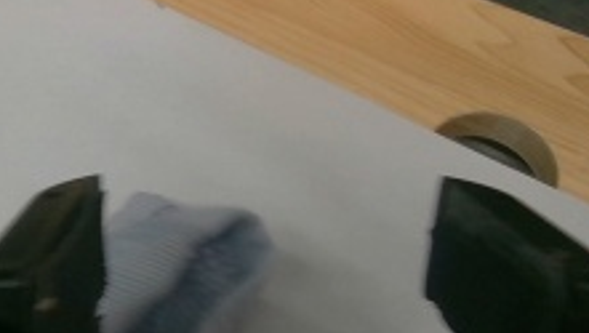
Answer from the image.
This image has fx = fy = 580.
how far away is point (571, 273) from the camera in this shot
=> Looks like 7.3cm.
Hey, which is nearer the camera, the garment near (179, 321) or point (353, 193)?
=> The garment near (179, 321), it seems.
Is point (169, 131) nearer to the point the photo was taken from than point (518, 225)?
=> No
